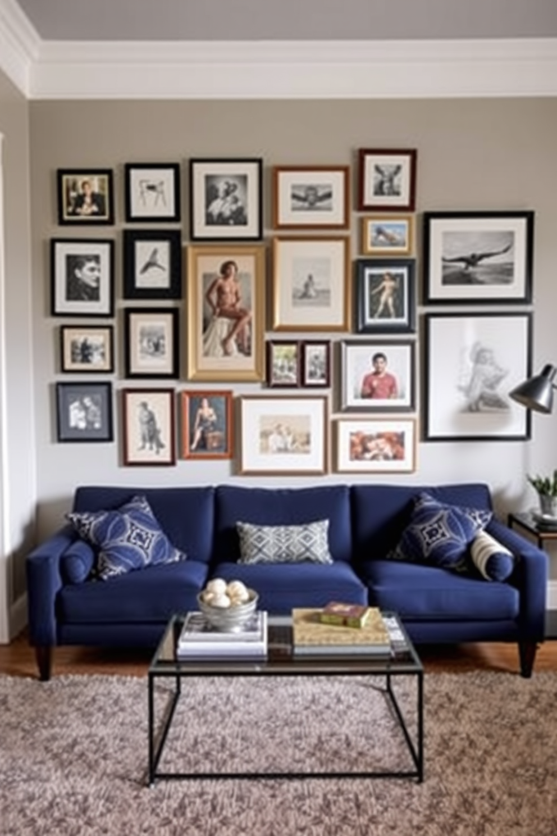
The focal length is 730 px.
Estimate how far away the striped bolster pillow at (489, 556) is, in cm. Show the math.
Edges: (471, 544), (510, 575)
Real size: about 23.2 cm
Size in pixels = sqrt((510 - 471)^2 + (575 - 544)^2) = 50 px
Depth = focal length * real size / size in pixels = 730 * 23.2 / 50 = 338.7 cm
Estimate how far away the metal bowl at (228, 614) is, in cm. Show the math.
Edges: (198, 606), (257, 606)
Real size: about 21.3 cm
Size in pixels = 257 - 198 = 59 px
Depth = focal length * real size / size in pixels = 730 * 21.3 / 59 = 263.5 cm
